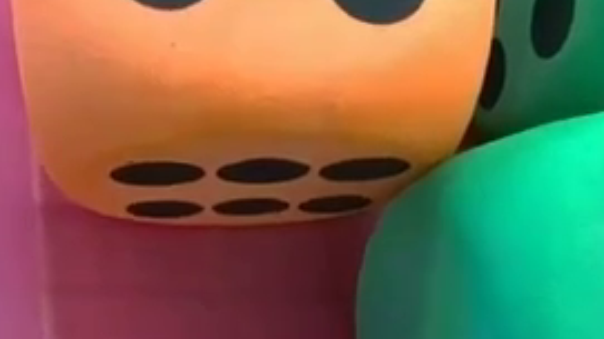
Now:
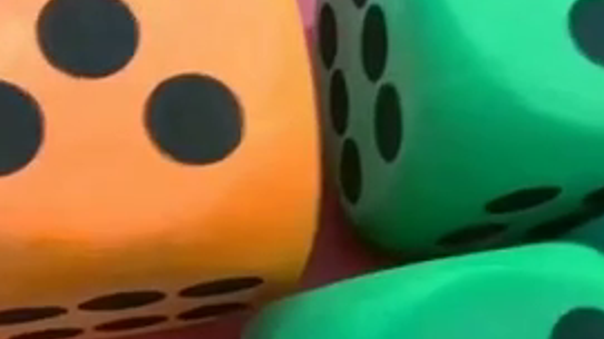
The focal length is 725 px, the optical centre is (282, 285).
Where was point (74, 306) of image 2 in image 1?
[214, 170]
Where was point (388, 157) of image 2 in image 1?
[548, 51]
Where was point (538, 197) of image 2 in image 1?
out of view
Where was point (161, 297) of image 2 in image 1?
[303, 173]
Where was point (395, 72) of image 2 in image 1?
out of view
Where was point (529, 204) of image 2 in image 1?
out of view
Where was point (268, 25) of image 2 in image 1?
out of view
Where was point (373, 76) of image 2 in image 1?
out of view
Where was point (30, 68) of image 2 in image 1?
out of view
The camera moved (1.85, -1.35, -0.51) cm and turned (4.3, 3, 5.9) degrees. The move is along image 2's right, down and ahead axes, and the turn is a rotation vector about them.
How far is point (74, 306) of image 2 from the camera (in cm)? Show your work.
Match in image 1: (214, 170)
Lens distortion: small
With the camera's turn undone = (214, 170) rotated by (-4.3, -3, -5.9) degrees = (168, 234)
Shift in x = 168 - 74 = 94 px
Pixels from centre = 168 - 282 = -114 px
Depth = (focal length * move right - pixels from centre * move ahead) / shift = (725 * 1.85 - (-114) * (-0.51)) / 94 = (1341.25 - 58.14) / 94 = 1283.11 / 94 = 13.7 cm
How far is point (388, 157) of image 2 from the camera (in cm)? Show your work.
Match in image 1: (548, 51)
Lens distortion: small
With the camera's turn undone = (548, 51) rotated by (-4.3, -3, -5.9) degrees = (479, 90)
Shift in x = 479 - 388 = 91 px
Pixels from centre = 479 - 282 = 197 px
Depth = (focal length * move right - pixels from centre * move ahead) / shift = (725 * 1.85 - 197 * (-0.51)) / 91 = (1341.25 - (-100.47)) / 91 = 1441.72 / 91 = 15.8 cm
